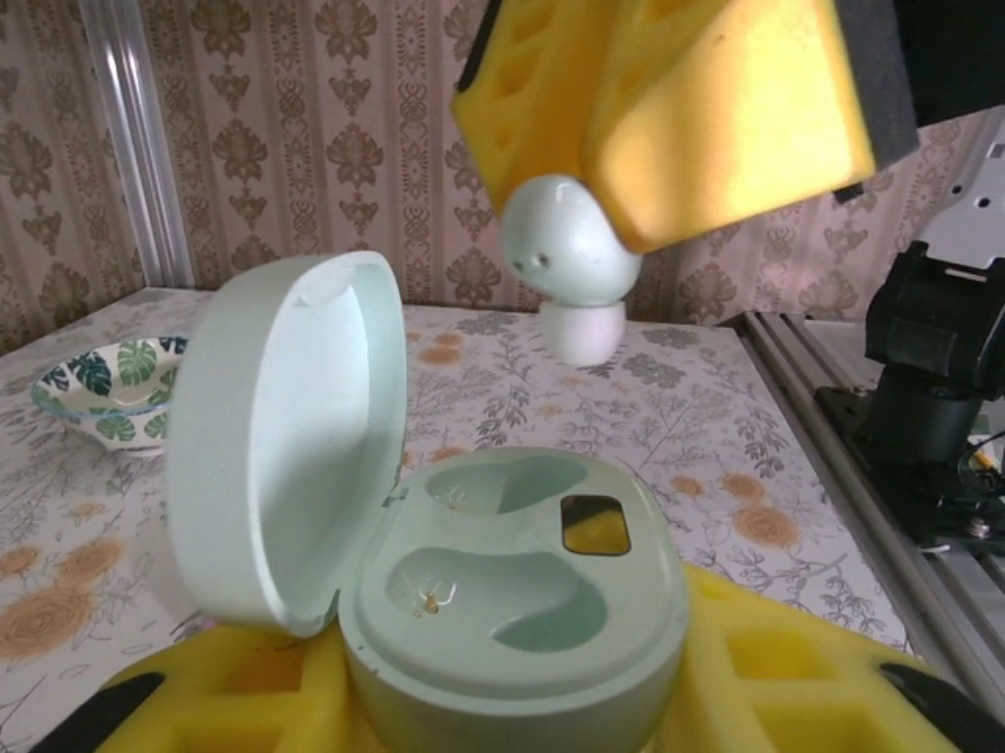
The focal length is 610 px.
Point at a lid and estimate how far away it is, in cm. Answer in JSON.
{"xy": [285, 441], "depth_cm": 6.7}
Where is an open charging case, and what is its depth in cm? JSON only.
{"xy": [518, 667], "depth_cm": 5.5}
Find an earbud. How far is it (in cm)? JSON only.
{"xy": [566, 253], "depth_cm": 7.4}
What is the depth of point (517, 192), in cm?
7.8
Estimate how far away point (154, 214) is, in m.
0.74
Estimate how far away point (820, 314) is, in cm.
72.8
